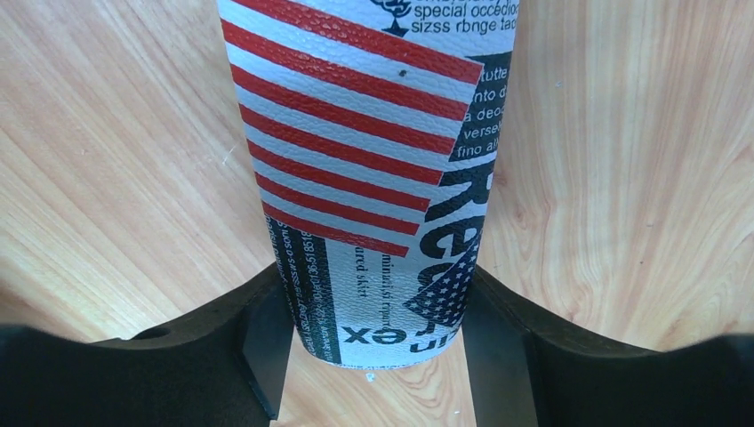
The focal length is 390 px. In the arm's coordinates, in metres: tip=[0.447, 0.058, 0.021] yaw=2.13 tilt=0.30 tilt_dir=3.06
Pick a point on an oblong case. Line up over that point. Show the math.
Oblong case: pixel (373, 161)
Spot straight below the gripper: (382, 265)
Offset right in the image ≈ -0.008 m
Offset up in the image ≈ 0.063 m
Image right, in the arm's axes = (cos(yaw), sin(yaw)) = (cos(2.13), sin(2.13)) = (-0.531, 0.848)
Image up, in the arm's axes = (-sin(yaw), cos(yaw)) = (-0.848, -0.531)
Move = offset right × image right + offset up × image up = -0.008 × (-0.531, 0.848) + 0.063 × (-0.848, -0.531) = (-0.049, -0.040) m
Goal = tip + move = (0.447, 0.058) + (-0.049, -0.040) = (0.398, 0.018) m
Length of the move = √((-0.049)² + (-0.040)²) = 0.063 m
Already lined up (within 0.02 m)? 0.063 ≥ 0.02, so no
